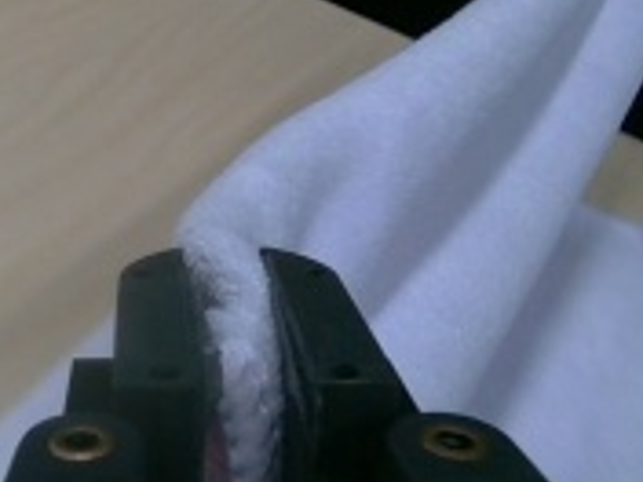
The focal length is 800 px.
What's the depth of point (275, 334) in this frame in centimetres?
9.8 centimeters
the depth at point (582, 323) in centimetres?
36.0 centimeters
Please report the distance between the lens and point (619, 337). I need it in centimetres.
36.2 centimeters
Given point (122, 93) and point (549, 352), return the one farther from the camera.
point (122, 93)
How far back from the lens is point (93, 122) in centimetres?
37.6 centimeters
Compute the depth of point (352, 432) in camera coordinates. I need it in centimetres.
7.9 centimeters
